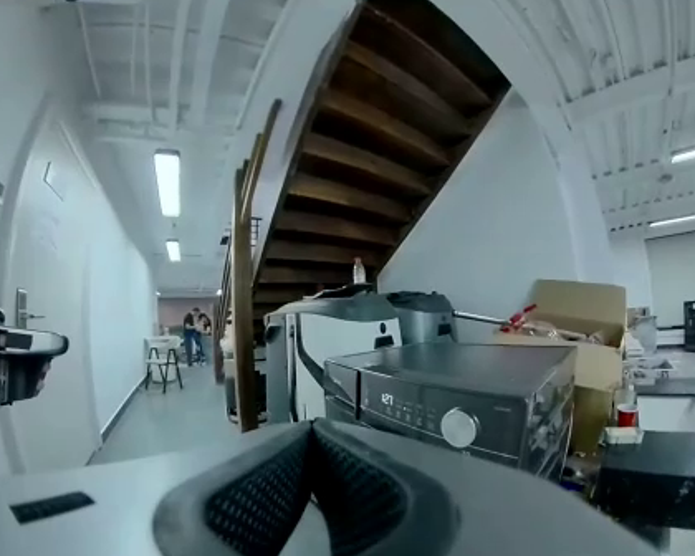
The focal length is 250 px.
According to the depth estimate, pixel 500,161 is 1.56m from the camera.
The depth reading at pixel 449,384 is 0.41m.
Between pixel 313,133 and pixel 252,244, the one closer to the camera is pixel 313,133.
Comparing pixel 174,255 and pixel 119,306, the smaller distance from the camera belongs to pixel 119,306.
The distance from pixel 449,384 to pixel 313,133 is 1.42m.
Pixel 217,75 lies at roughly 1.22m from the camera.
